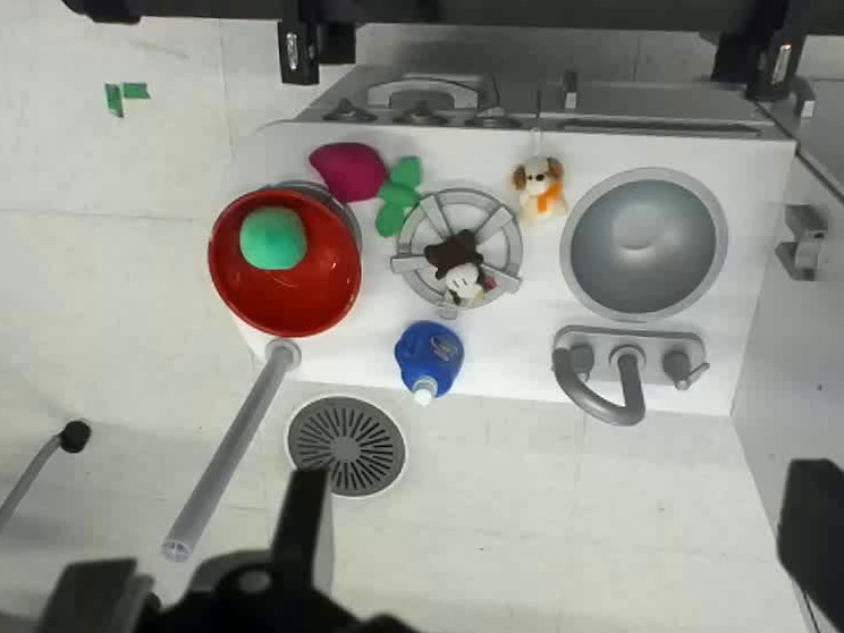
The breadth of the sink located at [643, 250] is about 0.152 metres.
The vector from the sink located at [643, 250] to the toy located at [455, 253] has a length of 0.196 metres.
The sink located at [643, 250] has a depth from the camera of 0.865 metres.
